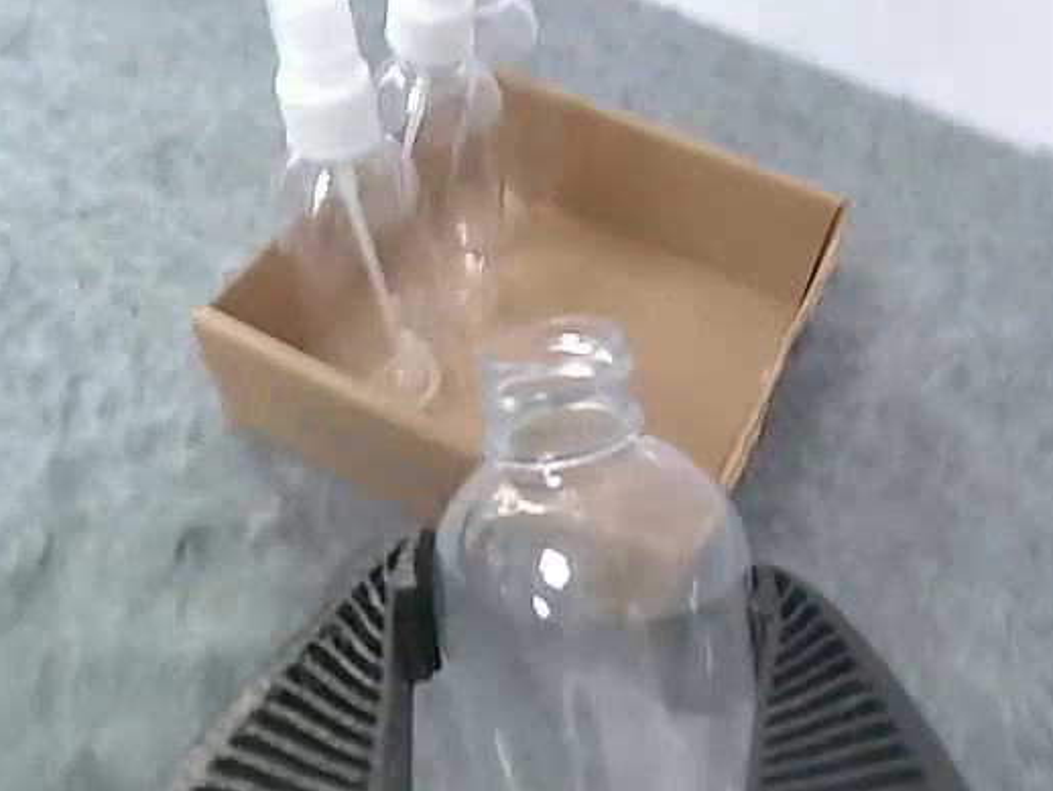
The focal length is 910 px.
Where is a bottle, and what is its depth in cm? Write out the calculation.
Location: (584, 716)
Edge pixels: (437, 602), (746, 606)
Span in the image = √((746 − 437)² + (606 − 602)²) = 309 px
Actual span ≈ 4.1 cm
Distance = focal length × actual span ÷ span in the image = 910 × 4.1 ÷ 309 = 12.1 cm
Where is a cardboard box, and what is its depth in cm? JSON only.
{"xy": [651, 230], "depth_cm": 36.3}
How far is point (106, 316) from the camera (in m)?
0.33
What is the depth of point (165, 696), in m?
0.25
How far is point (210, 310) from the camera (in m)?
0.26
